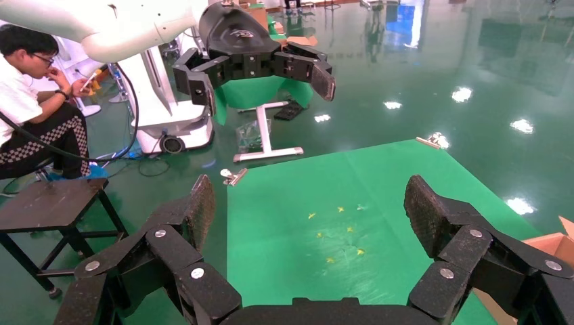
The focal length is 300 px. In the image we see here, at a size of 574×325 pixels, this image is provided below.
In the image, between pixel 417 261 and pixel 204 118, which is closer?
pixel 417 261

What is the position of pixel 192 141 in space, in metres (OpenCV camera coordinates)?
(-0.785, -0.196, 2.403)

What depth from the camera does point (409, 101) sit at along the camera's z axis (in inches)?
99.90

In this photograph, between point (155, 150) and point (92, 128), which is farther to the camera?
point (92, 128)

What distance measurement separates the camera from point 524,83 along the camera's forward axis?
258.0 cm

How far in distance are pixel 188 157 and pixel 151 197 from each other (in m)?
0.500

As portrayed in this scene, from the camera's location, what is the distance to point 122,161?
2.413m

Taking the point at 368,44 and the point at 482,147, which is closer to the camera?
the point at 482,147

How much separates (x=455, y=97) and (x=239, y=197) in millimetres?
2443

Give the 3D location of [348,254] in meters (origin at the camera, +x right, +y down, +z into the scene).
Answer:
(0.110, 0.163, 0.545)

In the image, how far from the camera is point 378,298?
0.469 m

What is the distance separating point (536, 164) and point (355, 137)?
43.10 inches

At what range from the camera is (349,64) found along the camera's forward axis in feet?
11.235

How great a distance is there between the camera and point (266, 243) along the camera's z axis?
0.586 meters

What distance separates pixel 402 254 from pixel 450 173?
29.1 centimetres

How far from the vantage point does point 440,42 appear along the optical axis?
3.640 meters

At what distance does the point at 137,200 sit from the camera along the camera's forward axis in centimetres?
199.7
